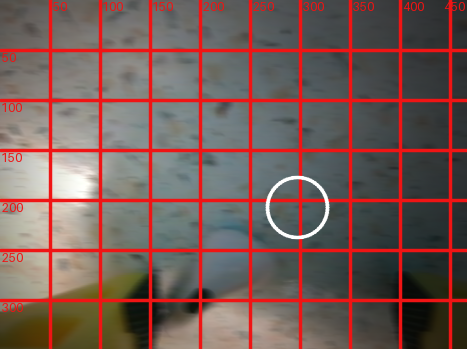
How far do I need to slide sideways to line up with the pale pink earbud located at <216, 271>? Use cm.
left: 1.2 cm
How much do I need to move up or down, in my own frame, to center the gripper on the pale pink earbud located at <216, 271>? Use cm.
up: 1.4 cm
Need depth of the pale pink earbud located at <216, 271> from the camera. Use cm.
8.0 cm
